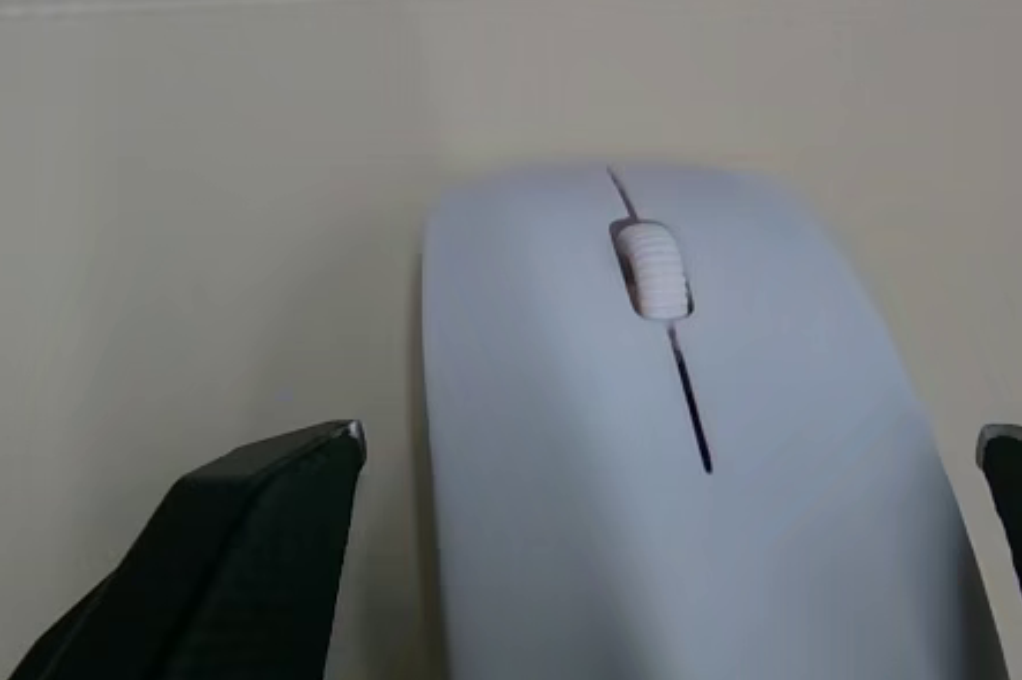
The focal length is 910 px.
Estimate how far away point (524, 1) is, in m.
0.176
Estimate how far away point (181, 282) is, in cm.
13.0
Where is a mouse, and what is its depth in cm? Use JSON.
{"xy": [730, 676], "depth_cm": 8.1}
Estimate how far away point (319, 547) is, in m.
0.083
